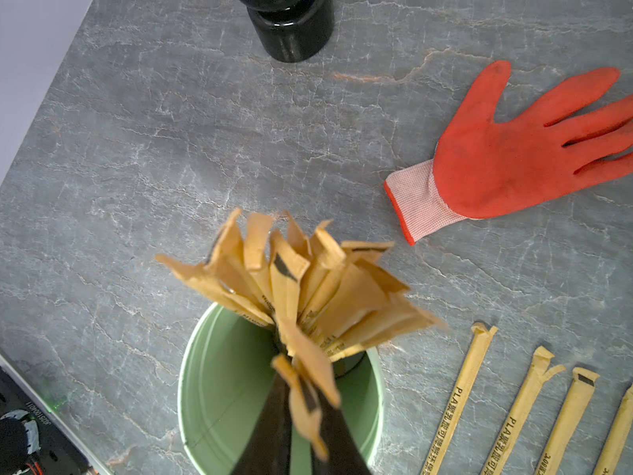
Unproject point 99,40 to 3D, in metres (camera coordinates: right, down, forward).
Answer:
(-0.317, -0.268, 0.359)

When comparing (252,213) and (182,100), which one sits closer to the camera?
(252,213)

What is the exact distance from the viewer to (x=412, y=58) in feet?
0.939

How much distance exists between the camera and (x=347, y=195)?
0.286m

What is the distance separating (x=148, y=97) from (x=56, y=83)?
17.3cm

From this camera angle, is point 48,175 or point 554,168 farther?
point 48,175

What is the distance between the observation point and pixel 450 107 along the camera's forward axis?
10.90 inches

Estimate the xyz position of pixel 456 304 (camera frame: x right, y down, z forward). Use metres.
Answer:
(0.131, 0.059, 0.263)

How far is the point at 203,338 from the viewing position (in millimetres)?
146

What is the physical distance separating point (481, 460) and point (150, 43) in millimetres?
578

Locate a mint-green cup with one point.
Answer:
(220,390)

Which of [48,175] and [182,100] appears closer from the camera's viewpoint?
[182,100]

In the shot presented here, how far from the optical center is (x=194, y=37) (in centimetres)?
33.2

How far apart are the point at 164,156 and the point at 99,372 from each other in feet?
0.871

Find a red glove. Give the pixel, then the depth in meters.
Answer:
[512,156], 0.255 meters

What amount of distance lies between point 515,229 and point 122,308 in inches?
17.36

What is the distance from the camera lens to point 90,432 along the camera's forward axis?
1.029 feet

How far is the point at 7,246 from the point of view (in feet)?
1.175

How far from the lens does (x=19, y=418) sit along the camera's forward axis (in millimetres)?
314
